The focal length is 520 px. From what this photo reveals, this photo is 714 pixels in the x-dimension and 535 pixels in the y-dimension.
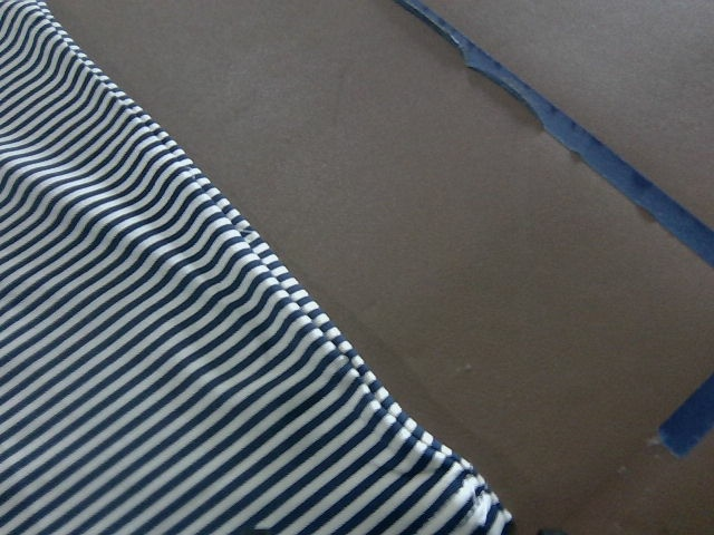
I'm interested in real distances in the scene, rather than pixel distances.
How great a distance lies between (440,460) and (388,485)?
1.8 cm

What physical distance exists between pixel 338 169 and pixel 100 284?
101 mm

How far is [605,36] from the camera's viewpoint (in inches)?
8.06

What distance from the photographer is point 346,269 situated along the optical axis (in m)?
0.188

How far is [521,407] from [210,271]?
0.118 m

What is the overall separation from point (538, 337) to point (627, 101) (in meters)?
0.098

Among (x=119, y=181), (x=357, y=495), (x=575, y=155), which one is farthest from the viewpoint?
(x=119, y=181)

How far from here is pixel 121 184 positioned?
0.209 metres

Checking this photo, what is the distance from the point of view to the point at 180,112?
222 millimetres

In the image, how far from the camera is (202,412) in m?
0.175

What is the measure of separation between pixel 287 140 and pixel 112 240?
0.260 feet

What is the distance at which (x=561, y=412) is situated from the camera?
6.39 inches

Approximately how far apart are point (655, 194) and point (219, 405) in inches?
6.61

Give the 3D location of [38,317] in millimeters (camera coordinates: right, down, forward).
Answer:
(-123, 20, 197)

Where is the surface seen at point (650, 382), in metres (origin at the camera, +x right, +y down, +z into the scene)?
(0.092, 0.037, 0.162)

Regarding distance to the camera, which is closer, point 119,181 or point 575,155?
point 575,155

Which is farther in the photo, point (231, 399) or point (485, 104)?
point (485, 104)

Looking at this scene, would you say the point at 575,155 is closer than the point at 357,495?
No

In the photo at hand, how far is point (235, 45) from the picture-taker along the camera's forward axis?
0.230 metres

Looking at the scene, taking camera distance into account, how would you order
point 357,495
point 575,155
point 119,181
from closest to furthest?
1. point 357,495
2. point 575,155
3. point 119,181

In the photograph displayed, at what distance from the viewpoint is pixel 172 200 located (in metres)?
0.203

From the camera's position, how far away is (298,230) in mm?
196

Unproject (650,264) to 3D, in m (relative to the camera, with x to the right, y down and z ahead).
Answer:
(0.098, 0.000, 0.173)
